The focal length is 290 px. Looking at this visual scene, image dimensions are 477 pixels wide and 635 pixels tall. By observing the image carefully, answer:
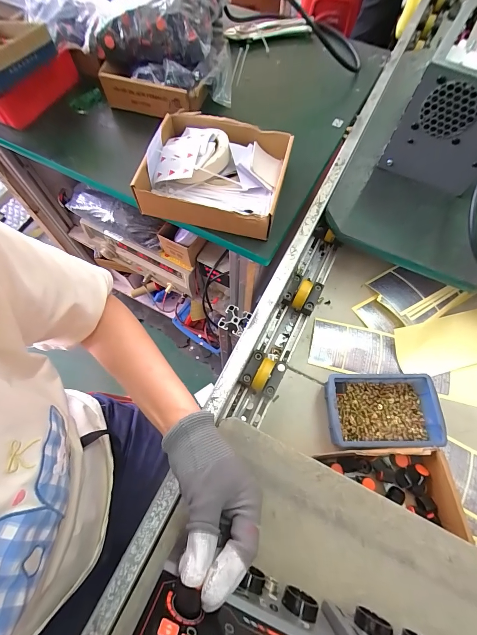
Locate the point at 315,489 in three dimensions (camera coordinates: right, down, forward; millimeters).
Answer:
(87, 195, 331)

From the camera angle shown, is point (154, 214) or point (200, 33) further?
point (200, 33)

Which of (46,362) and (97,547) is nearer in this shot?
(46,362)

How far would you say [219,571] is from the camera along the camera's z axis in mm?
209

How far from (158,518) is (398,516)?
0.26 metres

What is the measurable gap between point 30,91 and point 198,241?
0.40 meters

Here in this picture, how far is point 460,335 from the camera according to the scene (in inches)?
19.72

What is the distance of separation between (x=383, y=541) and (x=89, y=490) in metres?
0.35

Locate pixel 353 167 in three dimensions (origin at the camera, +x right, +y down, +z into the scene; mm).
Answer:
(208, -271, 537)

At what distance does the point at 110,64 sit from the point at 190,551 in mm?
760

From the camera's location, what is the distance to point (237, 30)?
2.235ft

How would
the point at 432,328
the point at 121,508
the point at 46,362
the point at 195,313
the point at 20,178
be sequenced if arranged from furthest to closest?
the point at 195,313 > the point at 20,178 > the point at 432,328 > the point at 121,508 > the point at 46,362

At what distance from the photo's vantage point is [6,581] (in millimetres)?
203

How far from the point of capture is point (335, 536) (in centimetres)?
31.3

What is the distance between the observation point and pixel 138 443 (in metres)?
0.45

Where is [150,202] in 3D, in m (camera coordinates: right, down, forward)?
(-0.134, -0.174, 0.448)

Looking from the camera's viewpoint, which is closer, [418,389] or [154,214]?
[418,389]

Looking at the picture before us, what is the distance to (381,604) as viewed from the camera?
0.950ft

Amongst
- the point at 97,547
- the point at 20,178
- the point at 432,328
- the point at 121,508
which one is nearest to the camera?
the point at 97,547

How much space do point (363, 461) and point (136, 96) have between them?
72.0 centimetres

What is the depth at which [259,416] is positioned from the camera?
399 millimetres

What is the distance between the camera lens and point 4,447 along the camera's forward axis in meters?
0.20

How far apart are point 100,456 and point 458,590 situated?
0.44m
